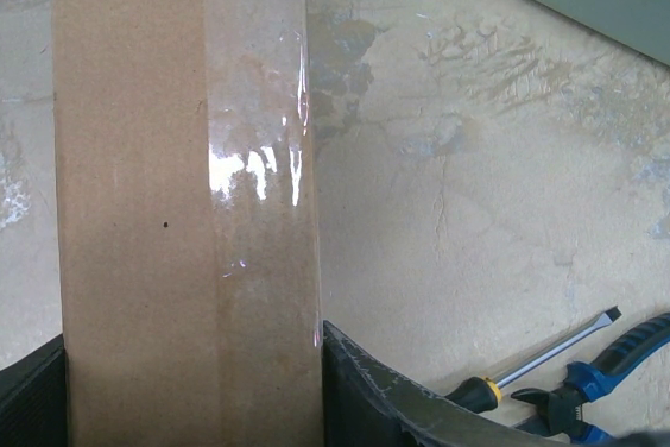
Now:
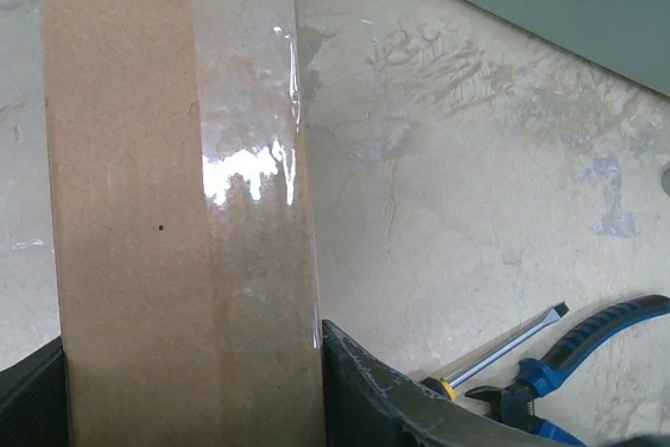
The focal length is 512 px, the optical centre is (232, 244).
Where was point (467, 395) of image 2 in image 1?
[512, 396]
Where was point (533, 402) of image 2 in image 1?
[582, 407]
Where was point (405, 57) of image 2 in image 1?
[460, 52]
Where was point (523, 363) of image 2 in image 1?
[571, 366]
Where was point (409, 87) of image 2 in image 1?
[462, 83]
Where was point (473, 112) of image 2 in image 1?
[528, 109]
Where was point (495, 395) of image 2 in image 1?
[542, 398]
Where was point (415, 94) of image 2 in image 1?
[468, 90]
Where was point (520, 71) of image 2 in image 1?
[578, 69]
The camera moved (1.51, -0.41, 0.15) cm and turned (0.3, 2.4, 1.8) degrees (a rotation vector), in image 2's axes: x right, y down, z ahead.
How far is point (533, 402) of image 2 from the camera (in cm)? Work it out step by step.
Same point in image 1: (582, 407)
Lens distortion: small
Corrected for the turn = (582, 407) rotated by (-0.3, -2.4, -1.8) degrees = (557, 395)
Disparity in x = 557 − 533 = 24 px
Pixels from centre = 557 − 232 = 325 px
Depth = (focal length × move right − pixels from centre × move ahead) ÷ disparity = (512 × 1.51 − 325 × 0.15) ÷ 24 = (773.12 − 48.75) ÷ 24 = 724.37 ÷ 24 = 30.2 cm
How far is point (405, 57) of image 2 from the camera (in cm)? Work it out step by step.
Same point in image 1: (460, 52)
Lens distortion: small
Corrected for the turn = (460, 52) rotated by (-0.3, -2.4, -1.8) degrees = (428, 52)
Disparity in x = 428 − 405 = 23 px
Pixels from centre = 428 − 232 = 196 px
Depth = (focal length × move right − pixels from centre × move ahead) ÷ disparity = (512 × 1.51 − 196 × 0.15) ÷ 23 = (773.12 − 29.4) ÷ 23 = 743.72 ÷ 23 = 32.3 cm
